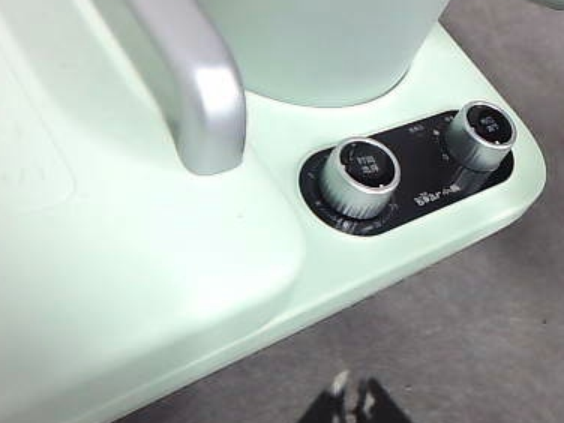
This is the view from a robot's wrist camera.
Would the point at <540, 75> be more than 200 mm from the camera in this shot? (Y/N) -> Y
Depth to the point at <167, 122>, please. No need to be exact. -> Roughly 263 mm
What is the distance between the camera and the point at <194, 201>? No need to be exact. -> Roughly 249 mm
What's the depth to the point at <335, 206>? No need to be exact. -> Roughly 304 mm
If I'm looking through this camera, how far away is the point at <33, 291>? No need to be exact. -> Roughly 216 mm
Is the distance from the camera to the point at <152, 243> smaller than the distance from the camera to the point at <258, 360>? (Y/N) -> Y
